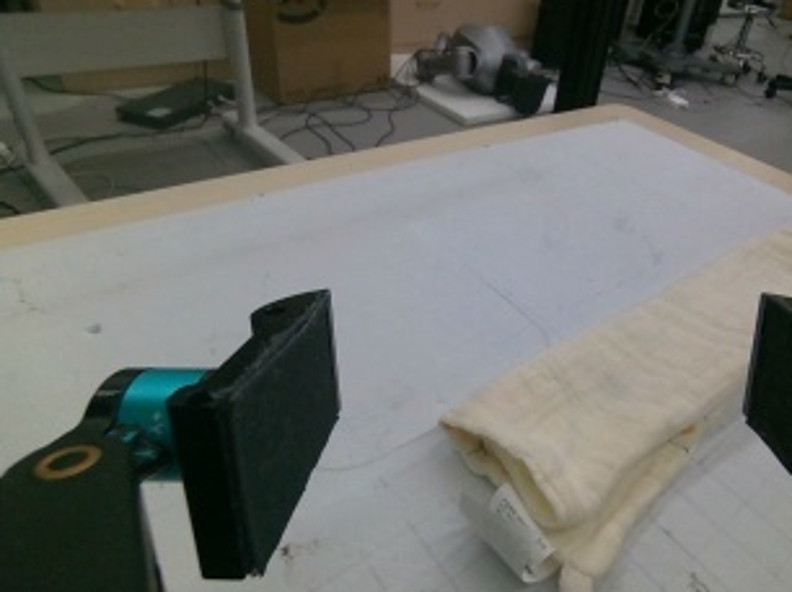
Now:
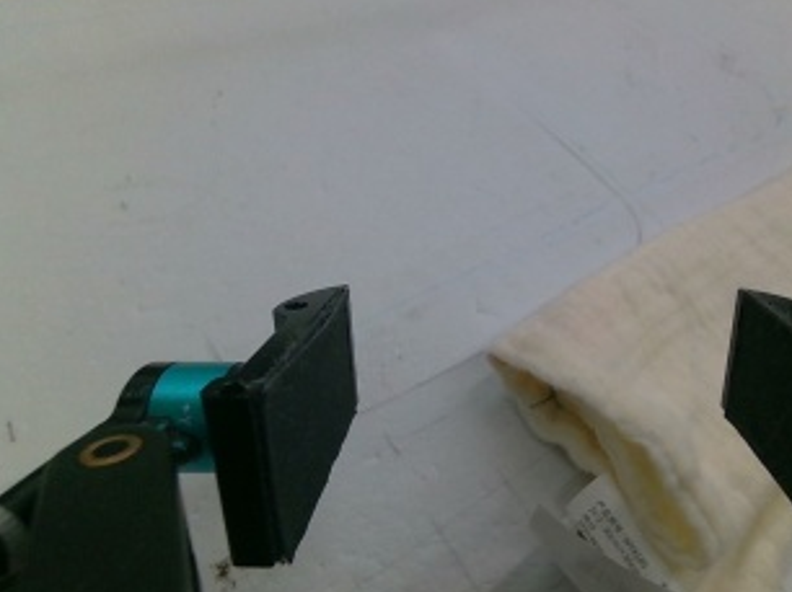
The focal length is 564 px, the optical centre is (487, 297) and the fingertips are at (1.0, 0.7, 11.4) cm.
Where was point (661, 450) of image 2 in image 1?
[533, 461]
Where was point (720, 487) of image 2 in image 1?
[578, 488]
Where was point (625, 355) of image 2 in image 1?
[523, 417]
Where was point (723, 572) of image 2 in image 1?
[584, 539]
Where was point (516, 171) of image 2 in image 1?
[464, 312]
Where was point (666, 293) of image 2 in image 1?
[553, 380]
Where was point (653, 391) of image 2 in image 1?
[542, 438]
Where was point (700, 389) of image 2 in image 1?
[575, 437]
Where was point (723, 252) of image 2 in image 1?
[593, 353]
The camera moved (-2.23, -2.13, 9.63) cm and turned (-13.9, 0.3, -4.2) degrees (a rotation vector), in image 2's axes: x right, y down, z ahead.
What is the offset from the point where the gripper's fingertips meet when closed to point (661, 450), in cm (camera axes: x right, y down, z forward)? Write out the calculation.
In image 1: (533, 461)
Lens distortion: small
With the camera's turn undone = (533, 461) rotated by (13.9, -0.3, 4.2) degrees = (522, 323)
Shift in x = 522 - 661 = -139 px
Pixels from centre = 522 - 487 = 35 px
Depth = (focal length * move right - pixels from centre * move ahead) / shift = (564 * (-2.23) - 35 * 9.63) / (-139) = (-1257.72 - 337.05) / (-139) = -1594.77 / (-139) = 11.5 cm
Right of the camera = (x - centre x) * depth / focal length = (661 - 487) * 11.5 / 564 = 3.5 cm
Down from the camera = (y - centre y) * depth / focal length = (450 - 297) * 11.5 / 564 = 3.1 cm
Offset = (right, down, depth) - fingertips = (3.5, 3.1, 11.5) - (1.0, 0.7, 11.4) = (2.5, 2.4, 0.1) cm
Between the fingers? no
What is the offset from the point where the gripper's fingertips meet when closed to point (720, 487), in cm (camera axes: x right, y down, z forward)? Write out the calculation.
In image 1: (578, 488)
Lens distortion: small
With the camera's turn undone = (578, 488) rotated by (13.9, -0.3, 4.2) degrees = (562, 350)
Shift in x = 562 - 720 = -158 px
Pixels from centre = 562 - 487 = 75 px
Depth = (focal length * move right - pixels from centre * move ahead) / shift = (564 * (-2.23) - 75 * 9.63) / (-158) = (-1257.72 - 722.25) / (-158) = -1979.97 / (-158) = 12.5 cm
Right of the camera = (x - centre x) * depth / focal length = (720 - 487) * 12.5 / 564 = 5.2 cm
Down from the camera = (y - centre y) * depth / focal length = (487 - 297) * 12.5 / 564 = 4.2 cm
Offset = (right, down, depth) - fingertips = (5.2, 4.2, 12.5) - (1.0, 0.7, 11.4) = (4.2, 3.5, 1.1) cm
Between the fingers? no
